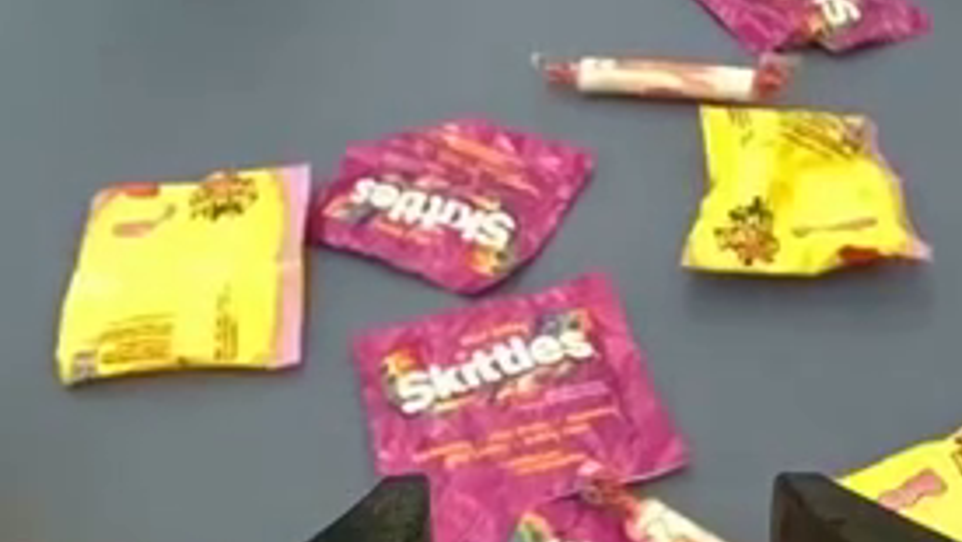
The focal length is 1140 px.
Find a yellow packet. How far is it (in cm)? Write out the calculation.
Pixel: (802, 215)
Opposite edges: (707, 188), (899, 197)
Apparent span = √((899 - 707)² + (197 - 188)²) = 192 px
Real span ≈ 6.0 cm
Depth = focal length · real span / apparent span = 1140 · 6.0 / 192 = 35.6 cm
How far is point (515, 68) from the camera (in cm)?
42.7
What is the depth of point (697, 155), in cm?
38.9
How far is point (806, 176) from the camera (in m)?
0.356
